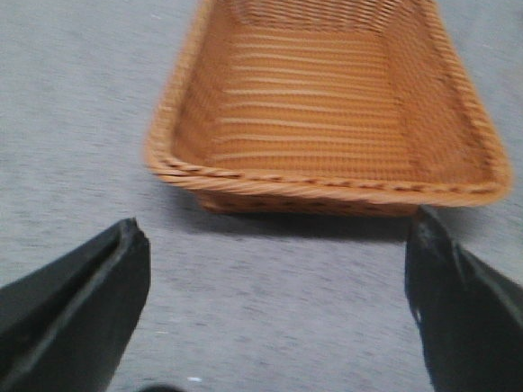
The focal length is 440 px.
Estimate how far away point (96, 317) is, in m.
0.08
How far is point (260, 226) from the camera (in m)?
0.32
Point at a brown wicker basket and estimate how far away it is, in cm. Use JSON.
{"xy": [320, 95], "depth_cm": 43.4}
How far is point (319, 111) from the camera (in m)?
0.41
